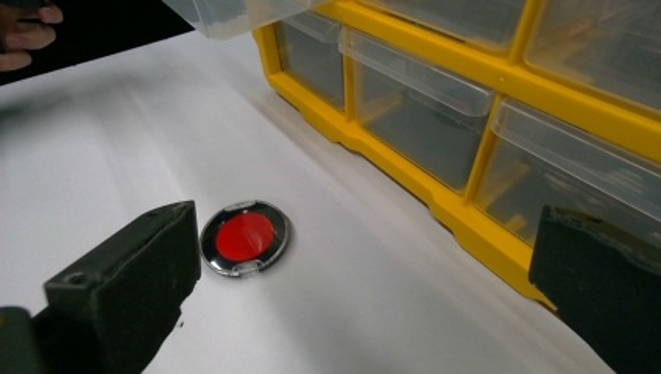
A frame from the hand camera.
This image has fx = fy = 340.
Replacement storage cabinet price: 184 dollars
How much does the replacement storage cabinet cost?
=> 184 dollars
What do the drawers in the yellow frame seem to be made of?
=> clear plastic
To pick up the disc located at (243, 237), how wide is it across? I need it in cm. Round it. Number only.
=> 6
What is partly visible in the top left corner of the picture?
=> a person's hand
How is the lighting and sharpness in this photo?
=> The light is fairly dim and the image looks a little soft and grainy.
